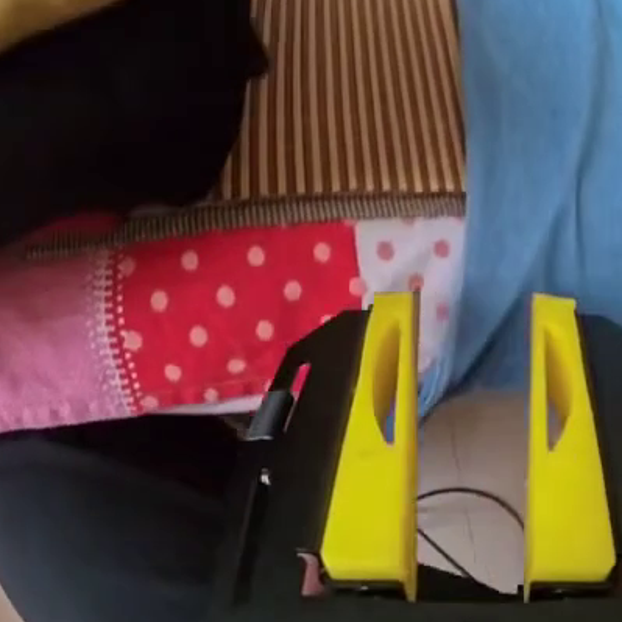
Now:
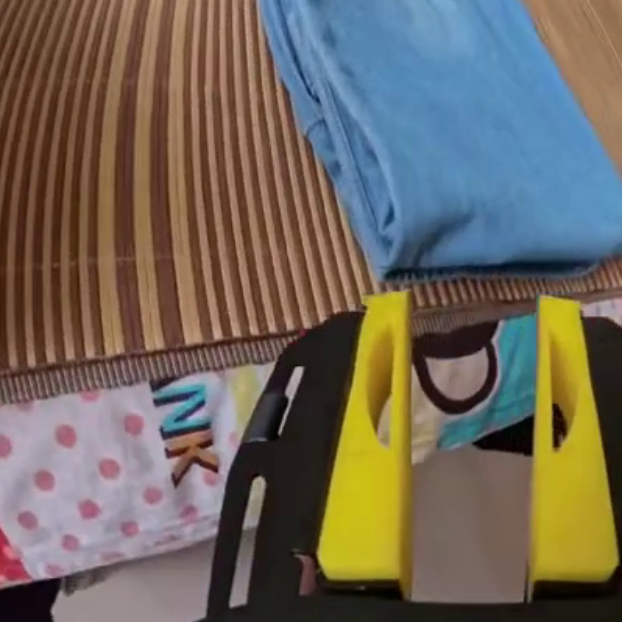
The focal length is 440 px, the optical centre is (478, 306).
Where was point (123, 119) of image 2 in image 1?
[457, 31]
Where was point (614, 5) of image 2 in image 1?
out of view
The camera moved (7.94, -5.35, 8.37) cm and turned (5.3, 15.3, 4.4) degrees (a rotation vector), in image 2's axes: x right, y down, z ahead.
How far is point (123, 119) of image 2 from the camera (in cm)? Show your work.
Same point in image 1: (457, 31)
Lens distortion: too large to triangulate
Depth ≈ 15.8 cm
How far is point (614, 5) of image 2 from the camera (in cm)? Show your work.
Same point in image 1: out of view, so can't triangulate
Depth ≈ 79.6 cm
